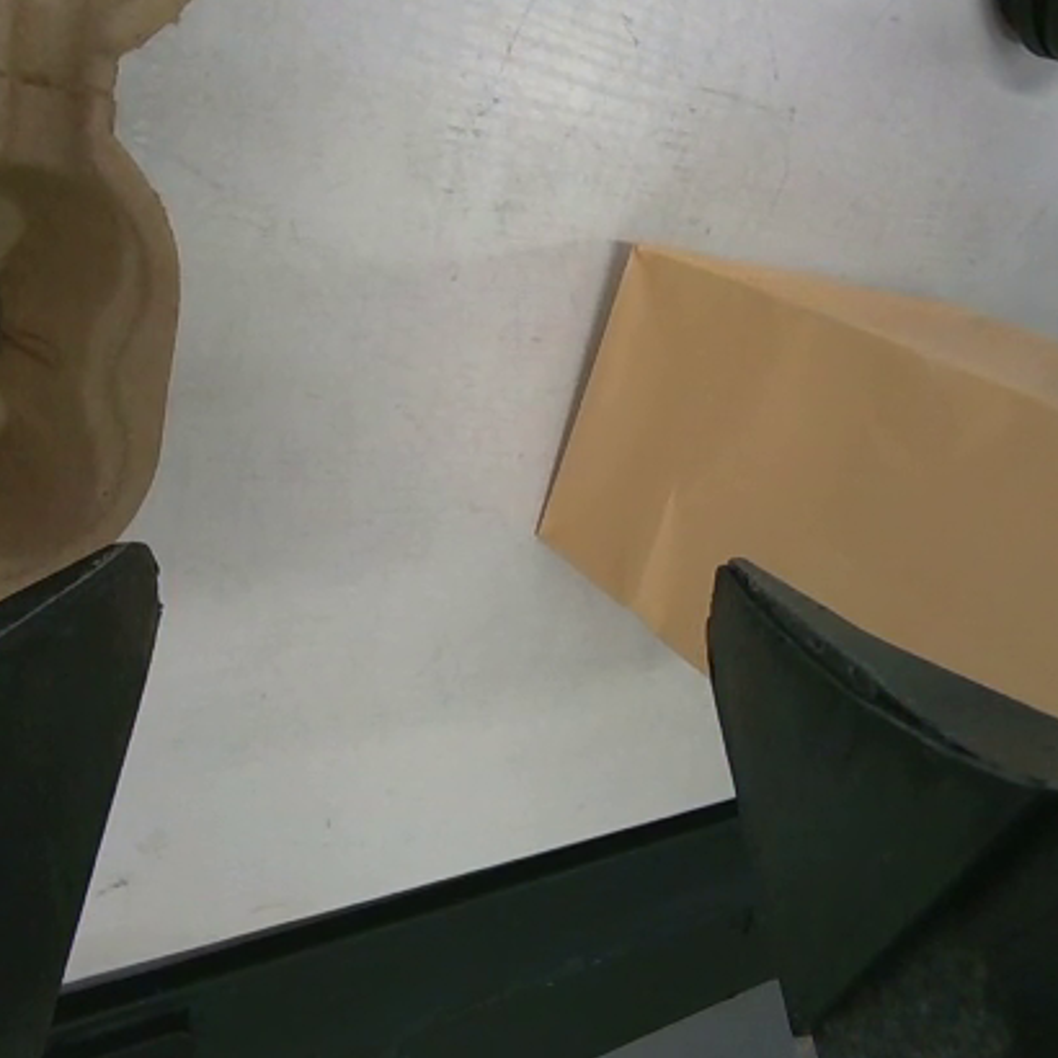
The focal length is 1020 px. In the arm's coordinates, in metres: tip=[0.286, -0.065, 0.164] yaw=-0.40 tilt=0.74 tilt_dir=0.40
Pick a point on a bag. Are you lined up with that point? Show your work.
Bag: pixel (1054, 522)
Going straight down, the gripper lands at: (143, 340)
Gap right in the picture ≈ 0.142 m
Gap up in the picture ≈ -0.020 m
Picture right, in the arm's axes = (cos(yaw), sin(yaw)) = (cos(-0.40), sin(-0.40)) = (0.921, -0.389)
Picture up, in the arm's axes = (-sin(yaw), cos(yaw)) = (0.389, 0.921)
Move = gap right * picture right + gap up * picture up = 0.142 * (0.921, -0.389) + (-0.020) * (0.389, 0.921) = (0.123, -0.074) m
Target = tip + move = (0.286, -0.065) + (0.123, -0.074) = (0.409, -0.139) m
Length of the move = sqrt(0.123^2 + (-0.074)^2) = 0.144 m
Lined up (within 0.02 m)? 0.144 >= 0.02, so no
